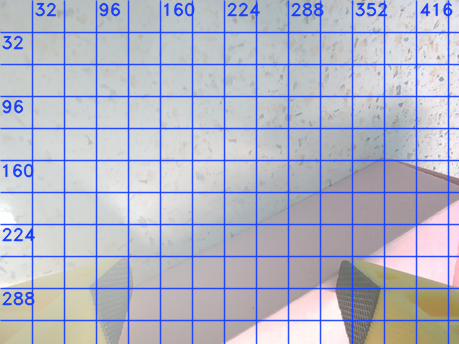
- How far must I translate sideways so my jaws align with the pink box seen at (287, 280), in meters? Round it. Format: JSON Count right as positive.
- {"right_m": 0.02}
